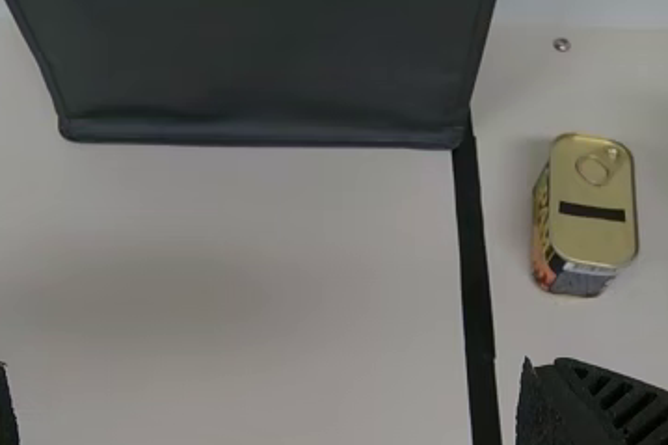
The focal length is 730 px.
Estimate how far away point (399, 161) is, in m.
0.53
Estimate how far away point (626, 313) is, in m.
0.49
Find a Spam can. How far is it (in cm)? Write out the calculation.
Location: (585, 194)
Edges: (585, 136), (585, 295)
Size in pixels = 295 - 136 = 159 px
True size ≈ 10.8 cm
Depth = focal length · true size / size in pixels = 730 · 10.8 / 159 = 49.6 cm
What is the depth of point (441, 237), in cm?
50.7
